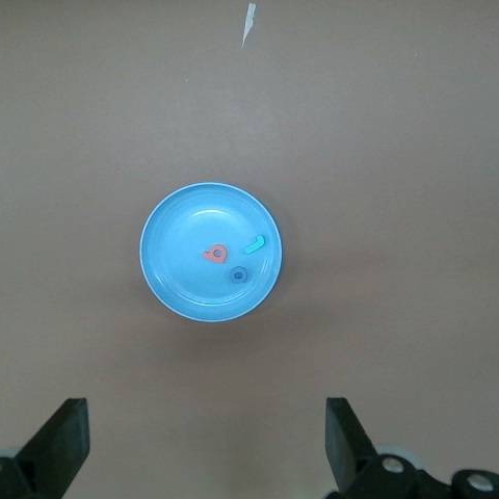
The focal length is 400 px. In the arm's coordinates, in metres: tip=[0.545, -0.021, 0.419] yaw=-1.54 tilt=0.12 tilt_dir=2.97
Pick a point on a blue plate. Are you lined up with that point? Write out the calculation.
Blue plate: at (211, 243)
Spot straight below the gripper: (233, 238)
Error right in the image ≈ -0.031 m
Error up in the image ≈ -0.006 m
Image right, in the arm's axes = (cos(yaw), sin(yaw)) = (cos(-1.54), sin(-1.54)) = (0.031, -1.000)
Image up, in the arm's axes = (-sin(yaw), cos(yaw)) = (1.000, 0.031)
Move = error right × image right + error up × image up = -0.031 × (0.031, -1.000) + (-0.006) × (1.000, 0.031) = (-0.007, 0.031) m
New position = tip + move = (0.545, -0.021) + (-0.007, 0.031) = (0.538, 0.010) m
Distance to move = √((-0.007)² + 0.031²) = 0.032 m
Lined up (within 0.02 m)? 0.032 ≥ 0.02, so no
